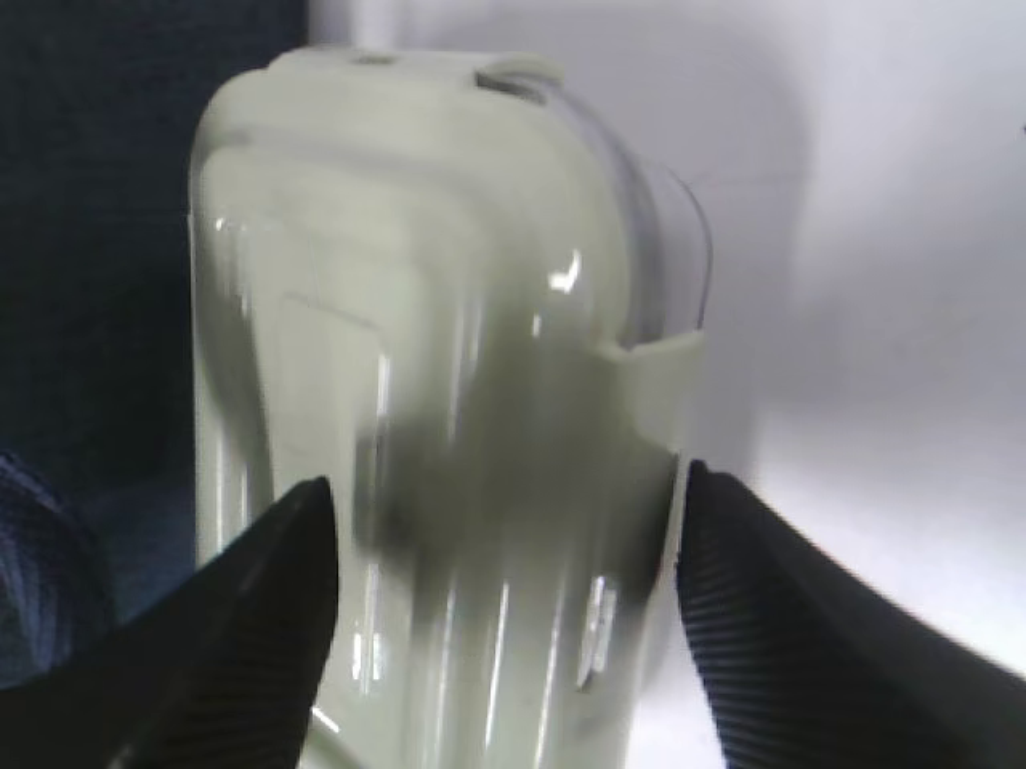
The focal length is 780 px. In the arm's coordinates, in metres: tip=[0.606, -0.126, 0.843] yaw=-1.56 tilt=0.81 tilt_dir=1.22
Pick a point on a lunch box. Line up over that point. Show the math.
Lunch box: at (448, 321)
Where the gripper would land: (509, 520)
Error right in the picture ≈ 0.002 m
Error up in the picture ≈ 0.033 m
Picture right, in the arm's axes = (cos(yaw), sin(yaw)) = (cos(-1.56), sin(-1.56)) = (0.011, -1.000)
Picture up, in the arm's axes = (-sin(yaw), cos(yaw)) = (1.000, 0.011)
Move = error right · picture right + error up · picture up = 0.002 · (0.011, -1.000) + 0.033 · (1.000, 0.011) = (0.033, -0.002) m
Goal = tip + move = (0.606, -0.126) + (0.033, -0.002) = (0.639, -0.128) m
Length of the move = √(0.033² + (-0.002)²) = 0.033 m
Lined up to begin with (within 0.02 m)? 0.033 ≥ 0.02, so no
